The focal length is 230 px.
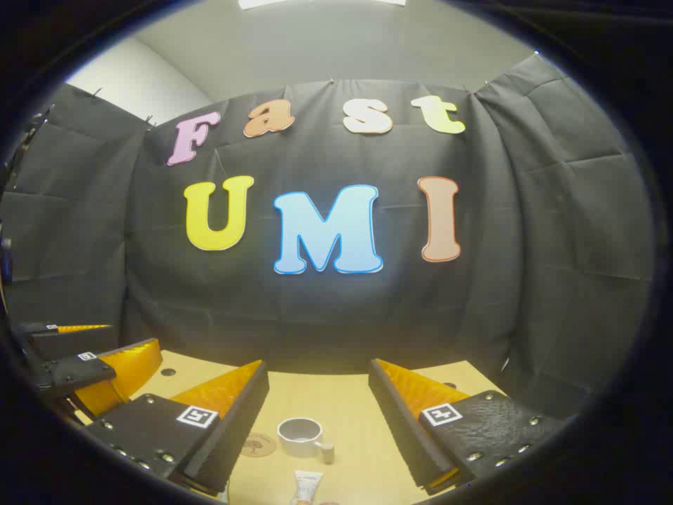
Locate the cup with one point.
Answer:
(299,435)

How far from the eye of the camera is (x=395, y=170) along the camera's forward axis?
2.407ft

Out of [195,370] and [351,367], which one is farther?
[351,367]

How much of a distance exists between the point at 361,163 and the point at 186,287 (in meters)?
0.86

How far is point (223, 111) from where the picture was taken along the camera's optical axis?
2.600 feet

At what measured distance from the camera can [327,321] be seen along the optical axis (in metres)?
0.70

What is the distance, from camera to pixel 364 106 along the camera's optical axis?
778 mm

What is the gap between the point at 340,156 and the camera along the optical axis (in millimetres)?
750

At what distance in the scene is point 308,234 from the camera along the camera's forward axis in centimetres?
72.4

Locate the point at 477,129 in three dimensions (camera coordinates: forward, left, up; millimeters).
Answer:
(719, -644, 628)

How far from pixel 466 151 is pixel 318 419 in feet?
3.78

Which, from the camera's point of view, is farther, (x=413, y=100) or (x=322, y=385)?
(x=413, y=100)

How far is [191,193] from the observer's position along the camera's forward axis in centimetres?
75.9

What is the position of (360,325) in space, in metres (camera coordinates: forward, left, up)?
(0.698, -0.082, -0.271)

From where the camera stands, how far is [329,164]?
0.75m

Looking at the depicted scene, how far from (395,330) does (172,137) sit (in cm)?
139.3

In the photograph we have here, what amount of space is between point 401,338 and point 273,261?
527 mm
